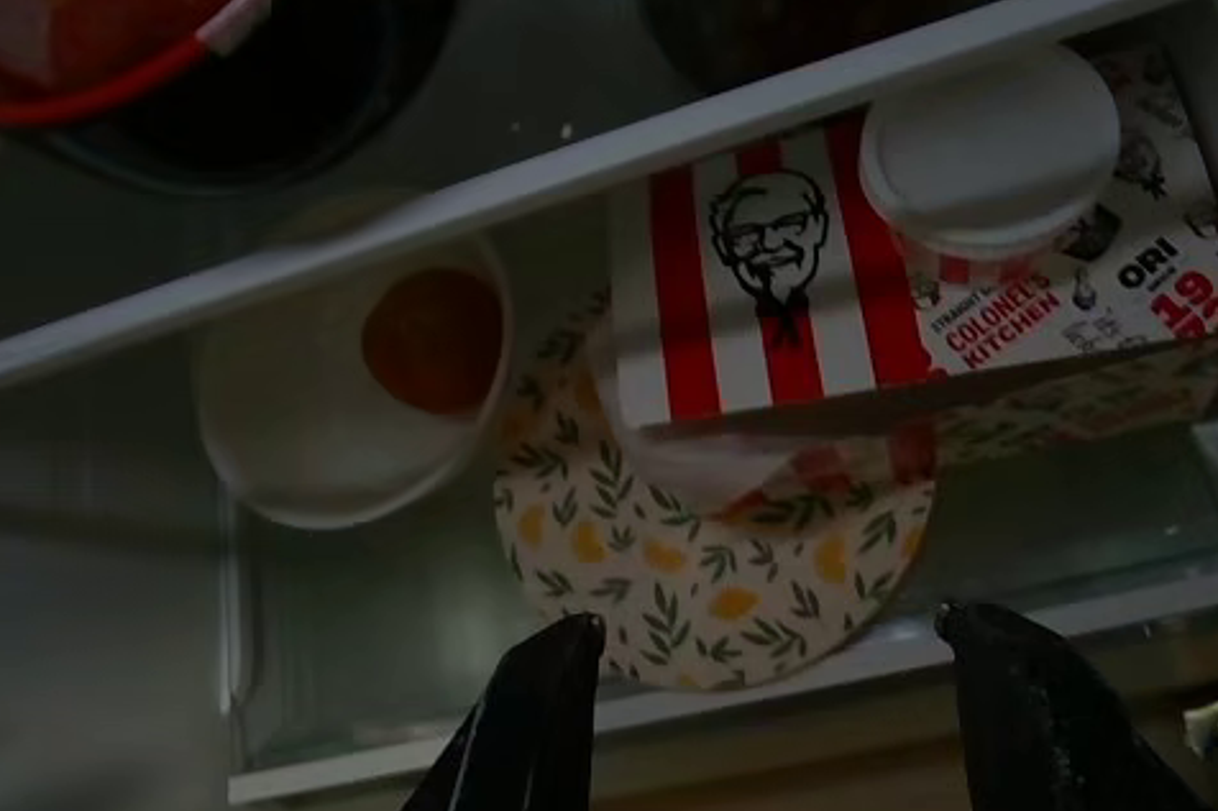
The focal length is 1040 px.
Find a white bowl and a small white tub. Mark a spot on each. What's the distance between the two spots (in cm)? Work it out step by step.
White bowl: pixel (351, 392), depth ≈ 46.5 cm
Small white tub: pixel (988, 147), depth ≈ 29.1 cm
Gap across the image ≈ 24.1 cm
Depth gap = 46.5 − 29.1 = 17.4 cm
Distance = √(gap across the image² + depth gap²) = √(24.1² + 17.4²) = 29.7 cm
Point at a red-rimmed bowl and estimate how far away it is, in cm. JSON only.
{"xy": [106, 8], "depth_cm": 22.2}
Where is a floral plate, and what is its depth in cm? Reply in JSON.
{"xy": [707, 561], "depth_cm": 41.1}
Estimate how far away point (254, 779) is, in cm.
45.9
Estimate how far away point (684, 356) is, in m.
0.321
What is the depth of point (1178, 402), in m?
0.335
